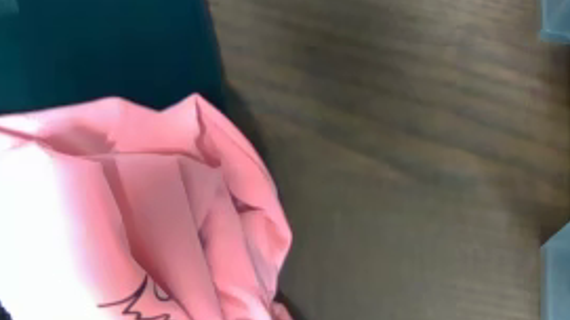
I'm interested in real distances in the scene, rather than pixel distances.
how far apart pixel (3, 188) and pixel (522, 154)
The 3D distance between pixel (3, 188) and pixel (522, 154) comes to 8.6 inches.
Based on this photo, what's the distance between pixel (303, 215) and pixel (295, 85)?
Measured in 3D, the distance from pixel (303, 215) to pixel (295, 85) is 2.4 inches.
How far apart are pixel (550, 205) and pixel (295, 230) in real space, point to point?
Straight-line distance, pixel (550, 205) to pixel (295, 230): 4.6 inches.
What's the distance from my viewpoint to pixel (295, 85)?
The depth at pixel (295, 85) is 12.3 inches.
Which is nearer in depth, pixel (3, 188) or pixel (303, 215)?
Comparing pixel (3, 188) with pixel (303, 215), the nearer to the camera is pixel (3, 188).
